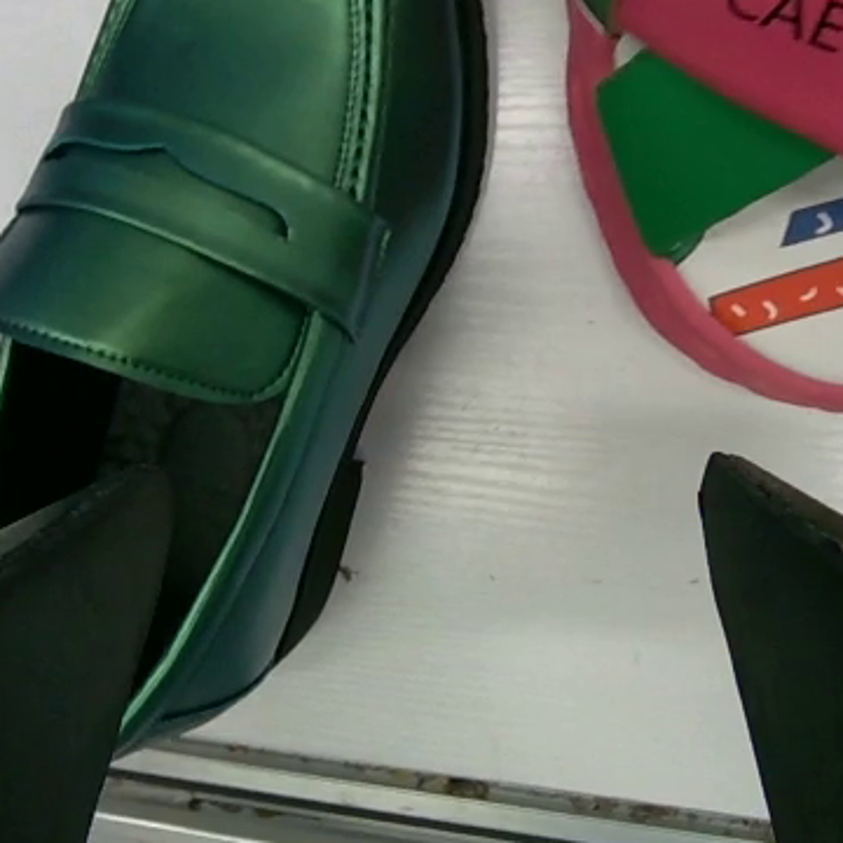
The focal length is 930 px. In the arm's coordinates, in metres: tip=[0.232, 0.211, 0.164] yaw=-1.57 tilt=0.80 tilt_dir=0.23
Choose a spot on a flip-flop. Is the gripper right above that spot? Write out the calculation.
Flip-flop: pixel (806, 71)
Where the gripper would land: (557, 384)
Offset right in the picture ≈ 0.061 m
Offset up in the picture ≈ 0.072 m
Picture right, in the arm's axes = (cos(yaw), sin(yaw)) = (cos(-1.57), sin(-1.57)) = (0.001, -1.000)
Picture up, in the arm's axes = (-sin(yaw), cos(yaw)) = (1.000, 0.001)
Move = offset right · picture right + offset up · picture up = 0.061 · (0.001, -1.000) + 0.072 · (1.000, 0.001) = (0.072, -0.061) m
Goal = tip + move = (0.232, 0.211) + (0.072, -0.061) = (0.304, 0.150) m
Length of the move = √(0.072² + (-0.061)²) = 0.094 m
Lined up (within 0.02 m)? 0.094 ≥ 0.02, so no
